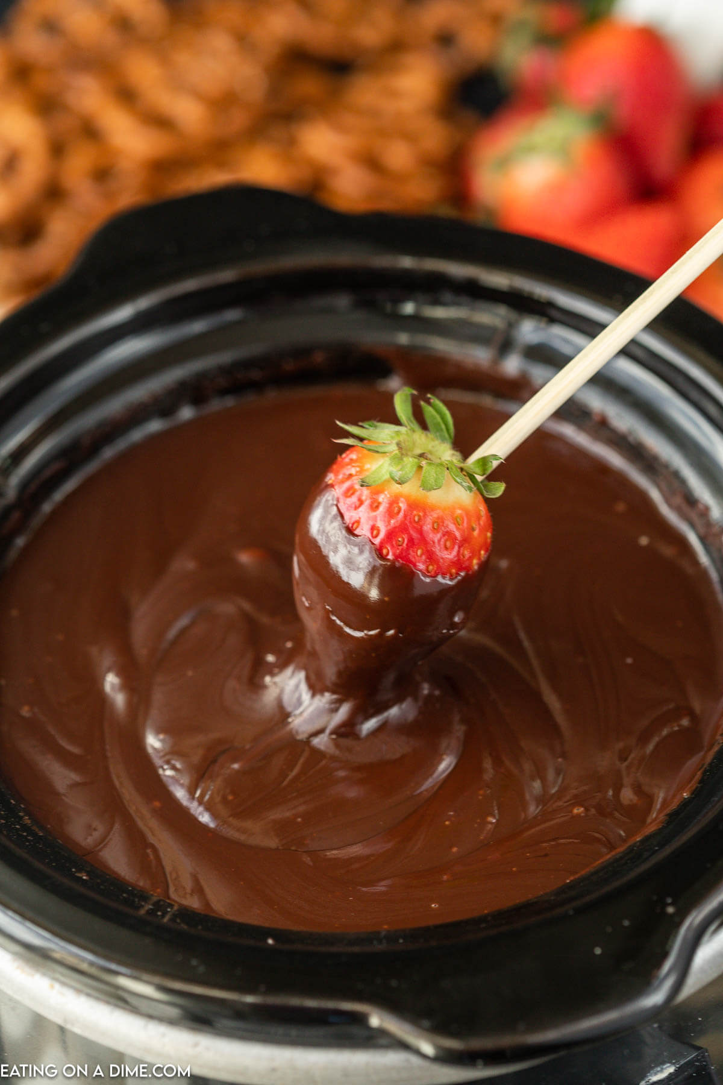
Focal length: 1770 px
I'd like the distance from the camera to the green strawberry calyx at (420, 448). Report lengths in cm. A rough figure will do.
30 cm
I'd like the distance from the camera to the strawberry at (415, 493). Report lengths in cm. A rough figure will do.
30 cm
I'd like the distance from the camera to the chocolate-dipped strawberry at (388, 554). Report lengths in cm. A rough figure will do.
30 cm
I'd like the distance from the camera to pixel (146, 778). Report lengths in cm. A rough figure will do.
34 cm
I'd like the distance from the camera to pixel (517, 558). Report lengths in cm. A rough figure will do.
38 cm
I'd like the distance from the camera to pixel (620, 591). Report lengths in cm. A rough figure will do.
37 cm
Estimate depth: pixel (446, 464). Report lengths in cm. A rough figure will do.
30 cm
